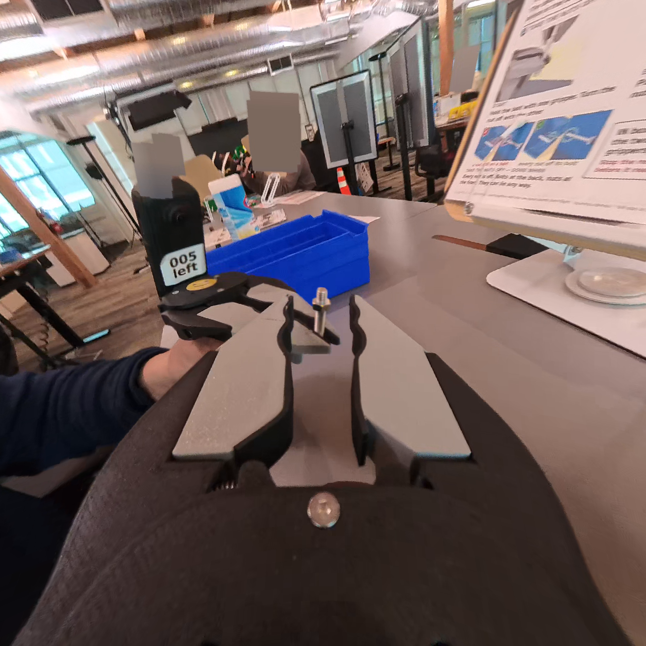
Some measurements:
Query: the depth at the surface at (445, 174)?
Result: 2618mm
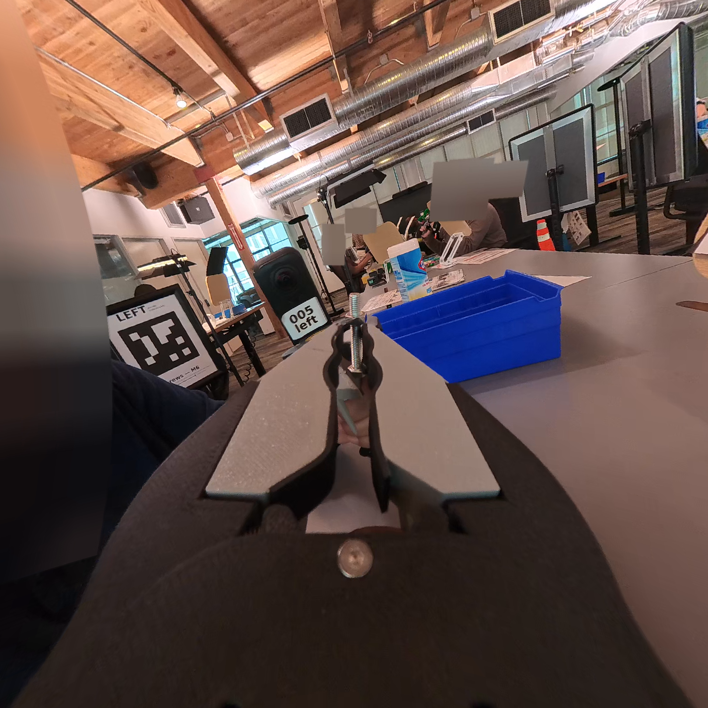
Query: the depth at the surface at (574, 326)?
Result: 488mm
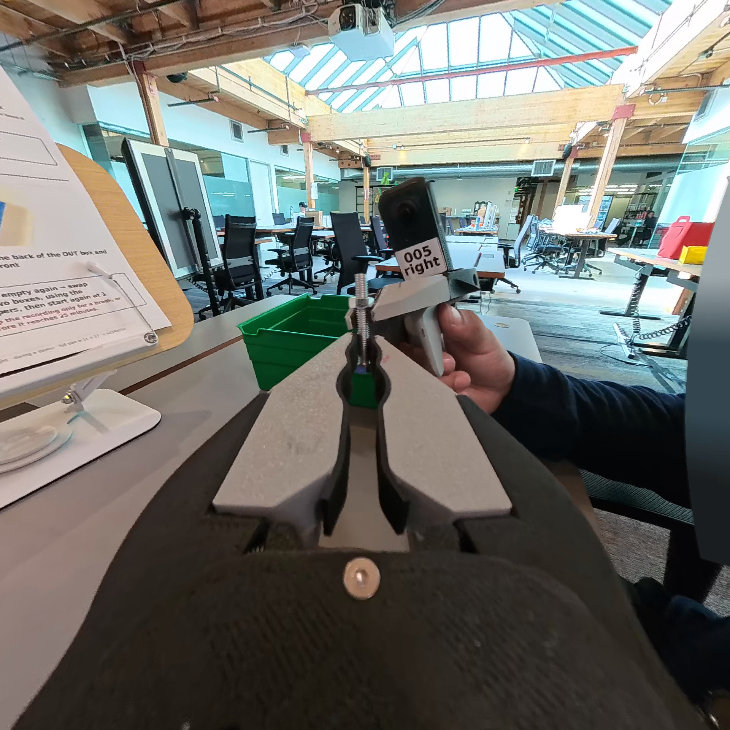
Query: the depth at the surface at (7, 209)?
Result: 271mm
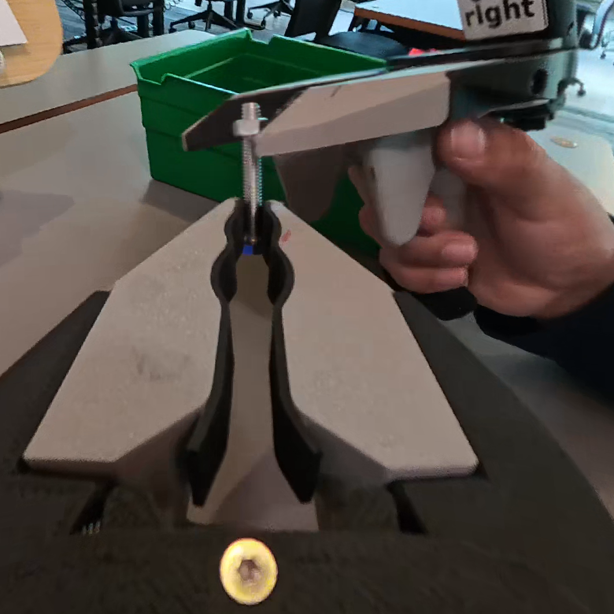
Query: the depth at the surface at (199, 433)?
Result: 71mm
